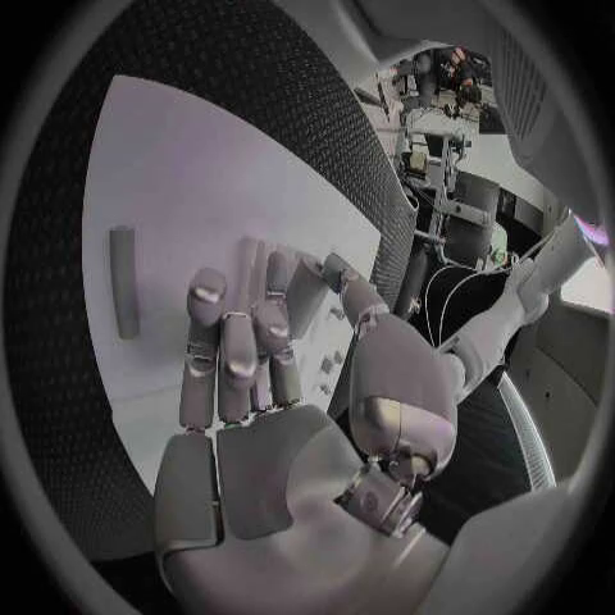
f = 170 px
In this image, the depth of pixel (226, 264) is roughly 11.9 centimetres.
The estimated distance from pixel (180, 231) to pixel (396, 223) is 43.2 centimetres.
Pixel (233, 213) sits 11.0 centimetres from the camera.
